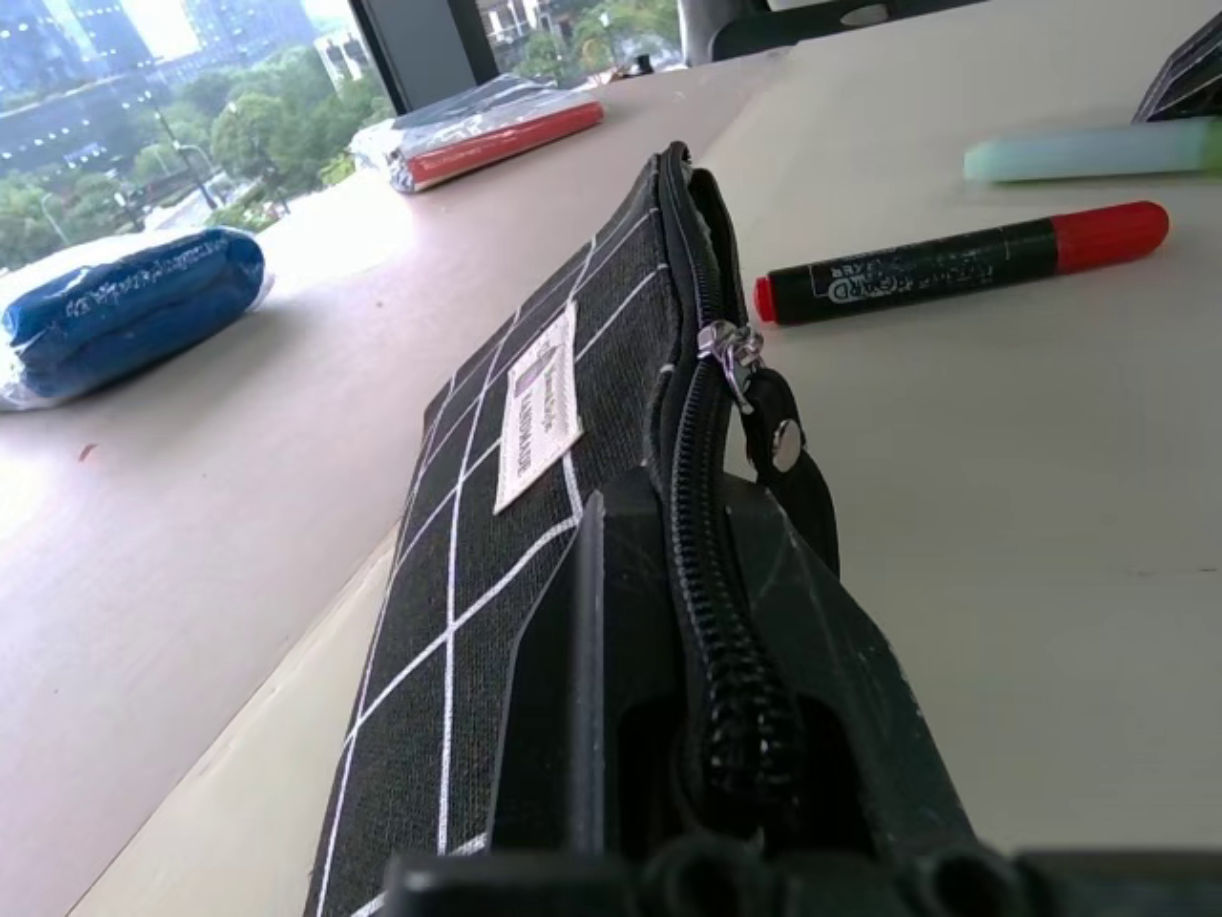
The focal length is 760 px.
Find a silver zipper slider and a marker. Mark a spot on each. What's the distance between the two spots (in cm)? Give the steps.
Silver zipper slider: at (732, 344), depth ≈ 10.7 cm
Marker: at (1051, 247), depth ≈ 22.6 cm
Gap in the image plane ≈ 12.5 cm
Depth gap = 22.6 − 10.7 = 11.9 cm
Straight-line distance = √(gap in the image plane² + depth gap²) = √(12.5² + 11.9²) = 17.3 cm
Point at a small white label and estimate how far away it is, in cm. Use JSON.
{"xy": [541, 428], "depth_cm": 15.9}
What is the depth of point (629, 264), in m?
0.163
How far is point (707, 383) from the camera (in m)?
0.102
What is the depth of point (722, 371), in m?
0.105
